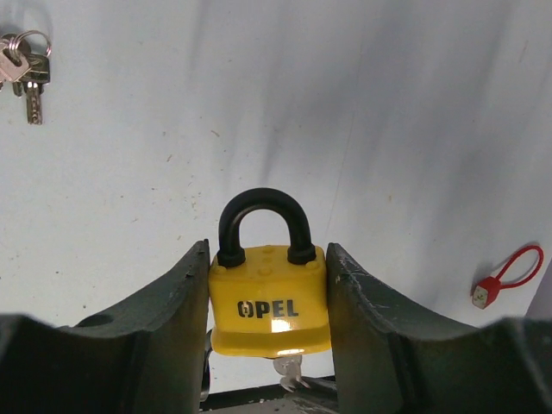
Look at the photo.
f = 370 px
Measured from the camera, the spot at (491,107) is 15.2 inches away.
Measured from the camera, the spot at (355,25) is 11.4 inches away.
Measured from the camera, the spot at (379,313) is 3.2 inches away.
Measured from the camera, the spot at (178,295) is 3.7 inches away.
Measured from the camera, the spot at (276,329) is 5.3 inches away.
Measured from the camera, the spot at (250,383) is 14.6 inches away.
